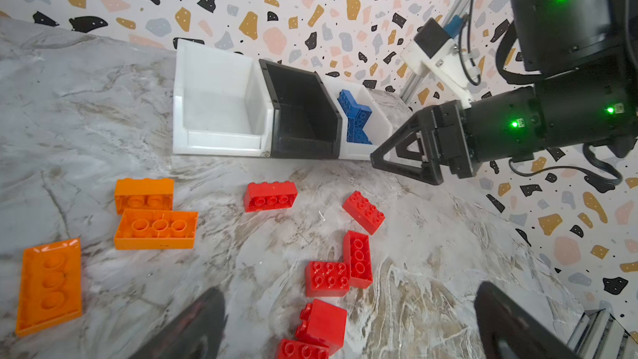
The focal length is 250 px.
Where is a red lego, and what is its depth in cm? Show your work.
Pixel: (322, 328)
Opposite edges: (300, 318), (344, 335)
Span in the image = √((344 - 300)² + (335 - 318)²) = 47 px
Real span ≈ 4.6 cm
Depth = focal length × real span / span in the image = 250 × 4.6 / 47 = 24.5 cm
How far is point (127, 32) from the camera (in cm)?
46.6
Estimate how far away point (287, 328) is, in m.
0.263
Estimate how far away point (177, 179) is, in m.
0.320
